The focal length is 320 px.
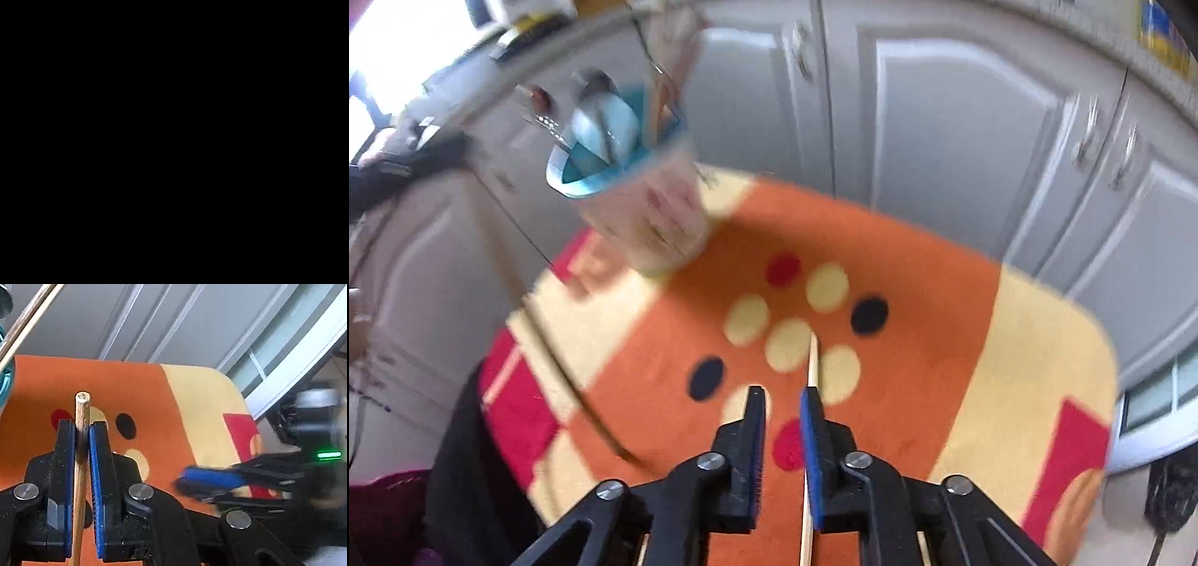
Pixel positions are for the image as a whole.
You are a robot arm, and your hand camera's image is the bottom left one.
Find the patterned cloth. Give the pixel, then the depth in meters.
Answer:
(43,374), 0.367 meters

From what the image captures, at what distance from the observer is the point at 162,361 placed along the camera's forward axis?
96.0 centimetres

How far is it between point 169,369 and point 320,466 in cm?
33.5

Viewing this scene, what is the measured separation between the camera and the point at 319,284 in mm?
871

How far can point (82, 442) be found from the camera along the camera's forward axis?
118mm

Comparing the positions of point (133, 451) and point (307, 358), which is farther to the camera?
point (307, 358)

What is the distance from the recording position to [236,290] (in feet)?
2.596

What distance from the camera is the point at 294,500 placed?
9.15 inches

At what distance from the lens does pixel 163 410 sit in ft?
1.448

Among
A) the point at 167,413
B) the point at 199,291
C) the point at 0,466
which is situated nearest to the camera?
the point at 0,466

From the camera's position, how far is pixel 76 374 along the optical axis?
0.395 m

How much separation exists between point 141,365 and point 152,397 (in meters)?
0.056

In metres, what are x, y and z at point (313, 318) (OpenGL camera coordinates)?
(0.469, 0.301, -0.916)

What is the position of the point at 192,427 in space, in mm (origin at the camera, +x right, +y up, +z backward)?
(27, -4, -455)

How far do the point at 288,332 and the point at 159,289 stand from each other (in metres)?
0.530

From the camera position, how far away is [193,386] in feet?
1.647

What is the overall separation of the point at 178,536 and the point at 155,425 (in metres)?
0.350

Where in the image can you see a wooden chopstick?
(78,513)

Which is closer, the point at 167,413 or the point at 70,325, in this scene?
the point at 167,413
